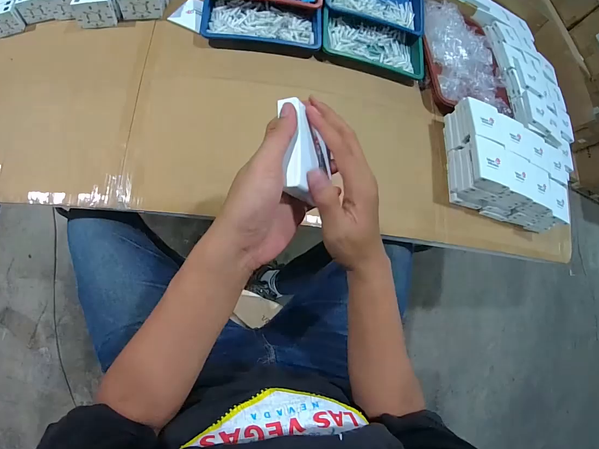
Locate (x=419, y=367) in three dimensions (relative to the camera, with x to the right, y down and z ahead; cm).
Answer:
(56.9, 61.1, 133.8)

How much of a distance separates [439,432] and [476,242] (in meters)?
0.467

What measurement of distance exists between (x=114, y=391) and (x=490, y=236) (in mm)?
759

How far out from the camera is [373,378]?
1.193ft

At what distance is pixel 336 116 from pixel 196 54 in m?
0.389

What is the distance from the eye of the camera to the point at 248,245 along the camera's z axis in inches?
10.80

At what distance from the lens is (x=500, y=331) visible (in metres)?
1.426

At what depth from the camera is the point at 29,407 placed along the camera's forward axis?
90.1cm

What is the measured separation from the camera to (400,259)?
24.96 inches

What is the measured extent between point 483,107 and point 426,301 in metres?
1.019

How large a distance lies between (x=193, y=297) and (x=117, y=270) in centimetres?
26.9

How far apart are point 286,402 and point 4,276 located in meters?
1.345

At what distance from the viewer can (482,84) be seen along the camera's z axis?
2.260 ft

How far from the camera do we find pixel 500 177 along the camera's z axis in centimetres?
53.3

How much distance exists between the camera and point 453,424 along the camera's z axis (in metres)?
1.358

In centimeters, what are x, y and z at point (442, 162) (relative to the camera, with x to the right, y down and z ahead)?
(30.7, -13.3, 65.6)

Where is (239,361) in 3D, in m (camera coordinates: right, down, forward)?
(-0.077, 0.186, 0.424)

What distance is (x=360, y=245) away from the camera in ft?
1.054
